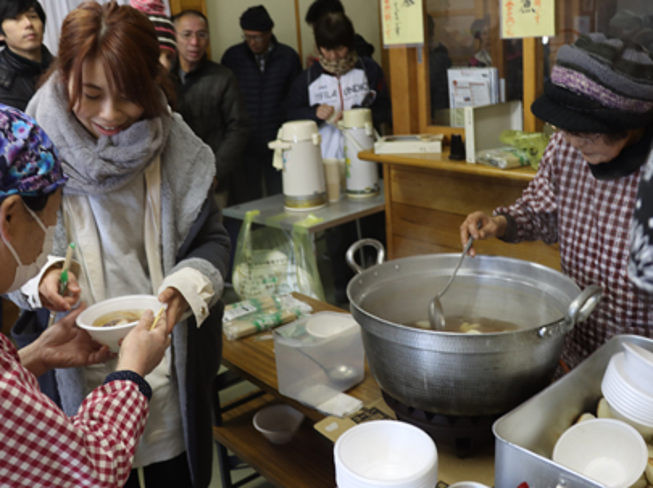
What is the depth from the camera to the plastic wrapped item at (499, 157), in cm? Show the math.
Opposite edges: (476, 160), (527, 155)
True span parallel to the image plane ≈ 21.3 cm
Span in pixels = √((527 - 476)² + (160 - 155)²) = 51 px
Focal length ≈ 620 px
Distance = focal length × true span / span in pixels = 620 × 21.3 / 51 = 258.9 cm
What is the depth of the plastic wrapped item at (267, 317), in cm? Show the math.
Opposite edges: (222, 329), (308, 304)
True span parallel to the image plane ≈ 29.3 cm
Span in pixels = √((308 - 222)² + (329 - 304)²) = 90 px
Distance = focal length × true span / span in pixels = 620 × 29.3 / 90 = 201.8 cm
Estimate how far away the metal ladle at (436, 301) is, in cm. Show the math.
Opposite edges: (470, 236), (439, 330)
True span parallel to the image plane ≈ 22.6 cm
Span in pixels = √((470 - 439)² + (330 - 236)²) = 99 px
Distance = focal length × true span / span in pixels = 620 × 22.6 / 99 = 141.5 cm
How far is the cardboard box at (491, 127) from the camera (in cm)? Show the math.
Opposite edges: (474, 106), (474, 162)
True span parallel to the image plane ≈ 25.2 cm
Span in pixels = 162 - 106 = 56 px
Distance = focal length × true span / span in pixels = 620 × 25.2 / 56 = 279.0 cm
